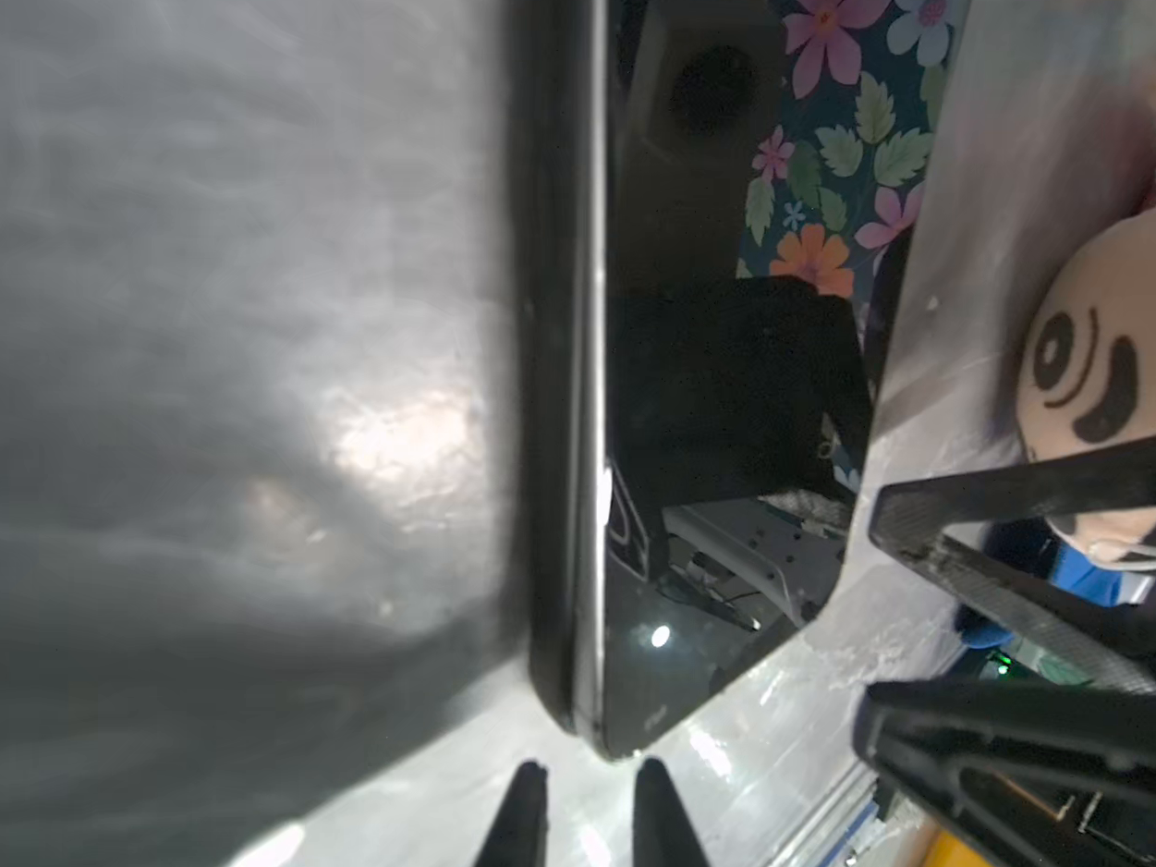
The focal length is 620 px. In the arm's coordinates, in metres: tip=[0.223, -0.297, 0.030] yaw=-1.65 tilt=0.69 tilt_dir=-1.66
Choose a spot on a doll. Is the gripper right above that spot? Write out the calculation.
Doll: at (1108, 342)
Going straight down, the gripper lands at: (507, 703)
Offset right in the image ≈ 0.185 m
Offset up in the image ≈ 0.032 m
Image right, in the arm's axes = (cos(yaw), sin(yaw)) = (cos(-1.65), sin(-1.65)) = (-0.079, -0.997)
Image up, in the arm's axes = (-sin(yaw), cos(yaw)) = (0.997, -0.079)
Move = offset right × image right + offset up × image up = 0.185 × (-0.079, -0.997) + 0.032 × (0.997, -0.079) = (0.017, -0.187) m
Goal = tip + move = (0.223, -0.297) + (0.017, -0.187) = (0.240, -0.484) m
Length of the move = √(0.017² + (-0.187)²) = 0.188 m
Lined up (within 0.02 m)? 0.188 ≥ 0.02, so no
